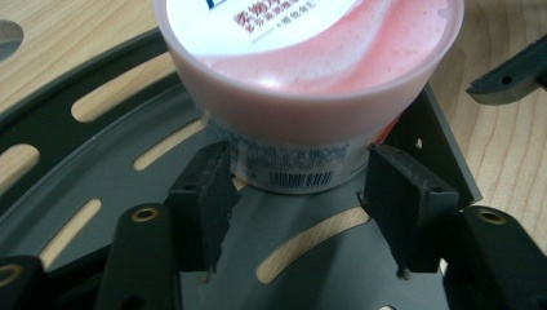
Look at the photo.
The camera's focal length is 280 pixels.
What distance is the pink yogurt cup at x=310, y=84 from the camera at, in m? 0.072 metres or so.
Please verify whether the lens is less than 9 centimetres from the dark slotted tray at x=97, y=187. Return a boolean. false
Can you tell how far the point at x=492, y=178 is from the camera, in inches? I'd say 5.3 inches.
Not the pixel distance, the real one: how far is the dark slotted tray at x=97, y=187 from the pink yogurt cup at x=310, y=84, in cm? It's about 11.7 centimetres.
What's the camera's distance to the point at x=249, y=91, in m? Its depth is about 0.072 metres.
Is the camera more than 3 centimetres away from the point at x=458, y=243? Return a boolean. true
